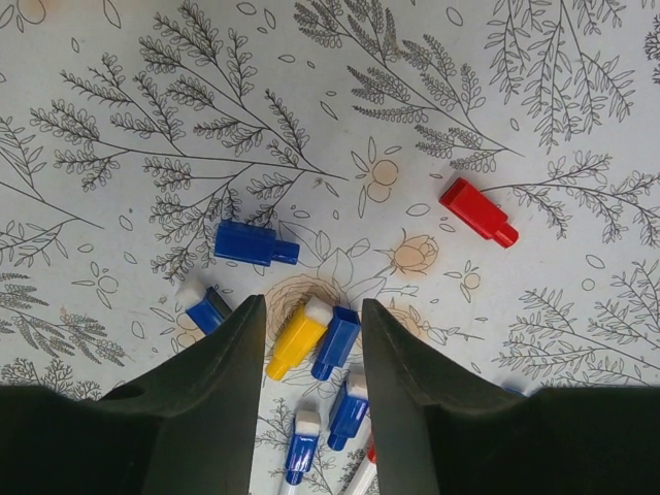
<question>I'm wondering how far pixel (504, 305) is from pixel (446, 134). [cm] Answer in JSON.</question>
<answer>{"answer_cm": 8.4}</answer>
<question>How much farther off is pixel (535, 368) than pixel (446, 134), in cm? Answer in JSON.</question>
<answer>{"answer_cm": 4.1}</answer>
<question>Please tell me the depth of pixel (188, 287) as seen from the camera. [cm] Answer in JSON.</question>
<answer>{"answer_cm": 18.1}</answer>
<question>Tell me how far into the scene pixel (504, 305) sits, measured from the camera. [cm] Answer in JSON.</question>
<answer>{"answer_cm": 20.4}</answer>
